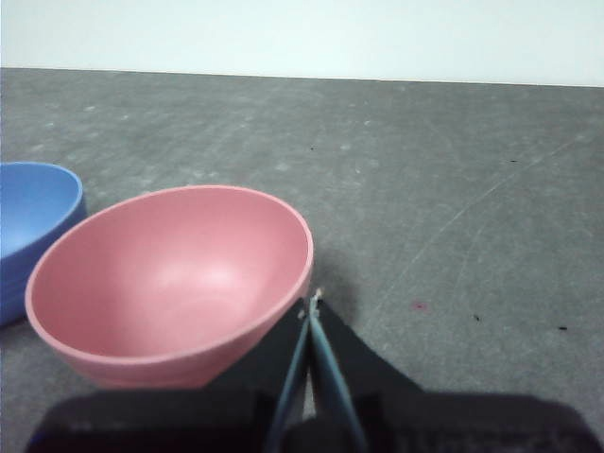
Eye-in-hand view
Q1. Is the red bowl at pixel <175, 280> in excess of 100 millimetres from the lens? (yes/no)
A1. yes

Q2. how far is it the surface at <335, 76> to the red bowl at pixel <175, 280>
Answer in millimetres. A rough figure will do. Spell it out.
A2. five hundred seventy-seven millimetres

Q3. What's the camera's distance to the surface at <256, 205>? Answer in millimetres. A rough figure will do. Spell it out.
A3. two hundred seventy-four millimetres

Q4. Estimate the distance that separates the surface at <17, 282> and the surface at <301, 179>. Answer in millimetres. A rough figure will do. Spell it out.
A4. two hundred seventy-two millimetres

Q5. What's the range from the camera to the surface at <301, 179>? Answer in millimetres. A rough figure will do. Spell it out.
A5. four hundred fifty-three millimetres

Q6. How much farther from the camera is the surface at <447, 149> than the surface at <17, 282>? Answer in millimetres. A rough figure will do. Spell it out.
A6. two hundred forty-three millimetres

Q7. Depth estimate for the surface at <335, 76>, please. Answer in millimetres. A rough figure will do. Spell it out.
A7. seven hundred fifty-four millimetres

Q8. How far off is the surface at <282, 67> from whoever took this picture? Answer in millimetres. A rough figure will do. Spell it out.
A8. seven hundred sixty-six millimetres

